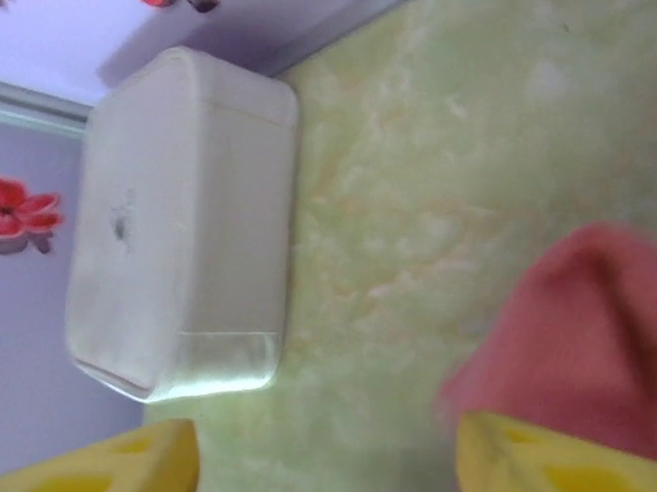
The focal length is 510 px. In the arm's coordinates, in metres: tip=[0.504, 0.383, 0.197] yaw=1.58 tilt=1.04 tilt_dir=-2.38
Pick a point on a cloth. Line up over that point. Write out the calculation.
Cloth: pixel (607, 349)
Where the gripper would land: (624, 396)
Gap right in the picture ~ -0.003 m
Gap up in the picture ~ 0.016 m
Picture right, in the arm's axes = (cos(yaw), sin(yaw)) = (cos(1.58), sin(1.58)) = (-0.009, 1.000)
Picture up, in the arm's axes = (-sin(yaw), cos(yaw)) = (-1.000, -0.009)
Move = gap right * picture right + gap up * picture up = -0.003 * (-0.009, 1.000) + 0.016 * (-1.000, -0.009) = (-0.016, -0.003) m
Goal = tip + move = (0.504, 0.383) + (-0.016, -0.003) = (0.488, 0.380) m
Distance to move = sqrt((-0.016)**2 + (-0.003)**2) = 0.016 m
Already lined up (within 0.02 m)? 0.016 < 0.02, so yes
